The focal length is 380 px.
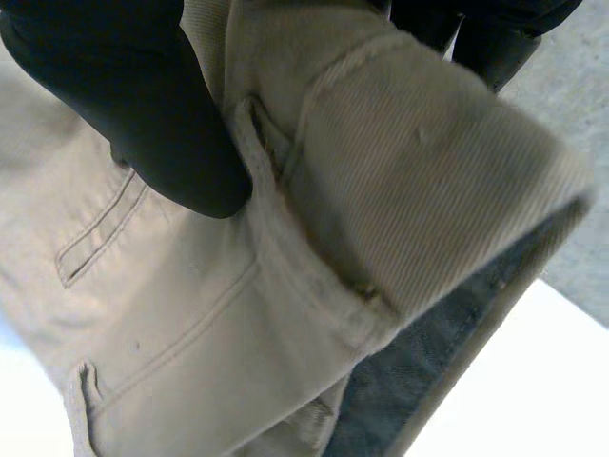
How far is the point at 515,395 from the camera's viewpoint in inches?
15.55

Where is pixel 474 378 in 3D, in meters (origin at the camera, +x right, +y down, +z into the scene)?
(0.186, 0.164, 0.399)

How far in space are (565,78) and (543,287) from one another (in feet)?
1.089

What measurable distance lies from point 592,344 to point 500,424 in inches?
11.68

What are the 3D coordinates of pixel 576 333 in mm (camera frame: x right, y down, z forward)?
(406, 160, 548)

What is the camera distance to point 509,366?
0.433 m

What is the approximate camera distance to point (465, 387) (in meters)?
0.386

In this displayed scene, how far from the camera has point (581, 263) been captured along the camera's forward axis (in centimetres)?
60.7

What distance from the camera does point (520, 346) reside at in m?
0.476

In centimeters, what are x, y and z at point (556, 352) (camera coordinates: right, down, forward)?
(33.6, 16.8, 48.9)

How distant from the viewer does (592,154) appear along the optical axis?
56.8 centimetres

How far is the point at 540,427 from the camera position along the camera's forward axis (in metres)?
0.374

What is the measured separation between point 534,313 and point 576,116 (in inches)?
12.17

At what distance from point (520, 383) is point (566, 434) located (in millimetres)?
58

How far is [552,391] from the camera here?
1.387ft

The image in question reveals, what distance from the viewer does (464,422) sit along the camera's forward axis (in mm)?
353
